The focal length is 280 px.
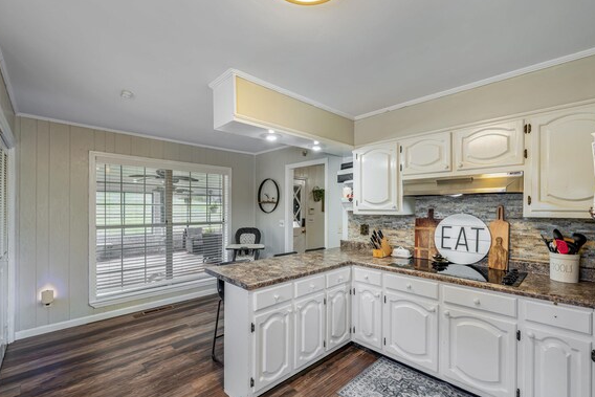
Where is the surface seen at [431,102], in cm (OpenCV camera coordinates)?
(125, -90, 262)

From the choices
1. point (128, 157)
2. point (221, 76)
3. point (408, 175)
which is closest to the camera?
point (221, 76)

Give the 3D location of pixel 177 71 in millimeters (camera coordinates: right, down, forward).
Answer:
(-904, -960, 2183)

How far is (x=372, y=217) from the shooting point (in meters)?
3.29

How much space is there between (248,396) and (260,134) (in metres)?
2.04

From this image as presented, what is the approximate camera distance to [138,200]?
4.02 meters

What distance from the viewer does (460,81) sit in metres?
2.31

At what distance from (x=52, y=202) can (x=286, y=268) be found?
294cm

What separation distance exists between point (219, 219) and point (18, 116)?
8.85ft

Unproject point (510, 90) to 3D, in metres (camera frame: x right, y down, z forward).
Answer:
(1.68, -0.85, 2.18)

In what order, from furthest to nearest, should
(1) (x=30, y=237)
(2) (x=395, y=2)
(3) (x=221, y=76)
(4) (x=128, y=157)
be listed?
(4) (x=128, y=157) → (1) (x=30, y=237) → (3) (x=221, y=76) → (2) (x=395, y=2)

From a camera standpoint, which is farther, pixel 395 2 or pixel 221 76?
pixel 221 76

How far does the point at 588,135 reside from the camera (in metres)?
1.83

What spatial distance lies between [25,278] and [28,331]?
593mm

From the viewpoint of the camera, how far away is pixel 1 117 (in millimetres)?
2139

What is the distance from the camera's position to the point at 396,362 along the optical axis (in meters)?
2.52

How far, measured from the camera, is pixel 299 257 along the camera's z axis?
9.68 feet

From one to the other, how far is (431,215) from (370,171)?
76 centimetres

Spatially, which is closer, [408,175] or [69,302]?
[408,175]

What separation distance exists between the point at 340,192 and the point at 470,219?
153 cm

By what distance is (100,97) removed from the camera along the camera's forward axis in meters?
2.71

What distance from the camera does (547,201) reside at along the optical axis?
6.44 feet
